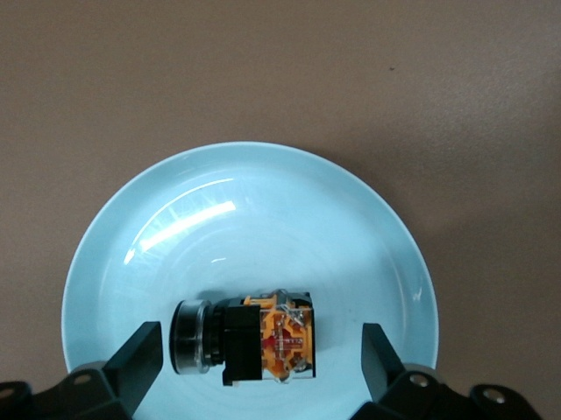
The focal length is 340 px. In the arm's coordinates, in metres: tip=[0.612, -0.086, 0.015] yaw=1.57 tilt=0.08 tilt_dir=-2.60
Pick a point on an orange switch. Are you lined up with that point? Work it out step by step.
Orange switch: at (245, 338)
Spot straight below the gripper: (261, 341)
Error right in the picture ≈ -0.006 m
Error up in the picture ≈ 0.006 m
Picture right, in the arm's axes = (cos(yaw), sin(yaw)) = (cos(1.57), sin(1.57)) = (0.001, 1.000)
Picture up, in the arm's axes = (-sin(yaw), cos(yaw)) = (-1.000, 0.001)
Move = error right * picture right + error up * picture up = -0.006 * (0.001, 1.000) + 0.006 * (-1.000, 0.001) = (-0.006, -0.006) m
Goal = tip + move = (0.612, -0.086) + (-0.006, -0.006) = (0.606, -0.092) m
Distance to move = sqrt((-0.006)^2 + (-0.006)^2) = 0.008 m
Lined up (within 0.02 m)? 0.008 < 0.02, so yes
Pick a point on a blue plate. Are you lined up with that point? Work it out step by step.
Blue plate: at (263, 192)
Spot straight below the gripper: (261, 341)
Error right in the picture ≈ 0.001 m
Error up in the picture ≈ 0.072 m
Picture right, in the arm's axes = (cos(yaw), sin(yaw)) = (cos(1.57), sin(1.57)) = (0.001, 1.000)
Picture up, in the arm's axes = (-sin(yaw), cos(yaw)) = (-1.000, 0.001)
Move = error right * picture right + error up * picture up = 0.001 * (0.001, 1.000) + 0.072 * (-1.000, 0.001) = (-0.072, 0.001) m
Goal = tip + move = (0.612, -0.086) + (-0.072, 0.001) = (0.540, -0.085) m
Distance to move = sqrt((-0.072)^2 + 0.001^2) = 0.072 m
Lined up (within 0.02 m)? 0.072 >= 0.02, so no
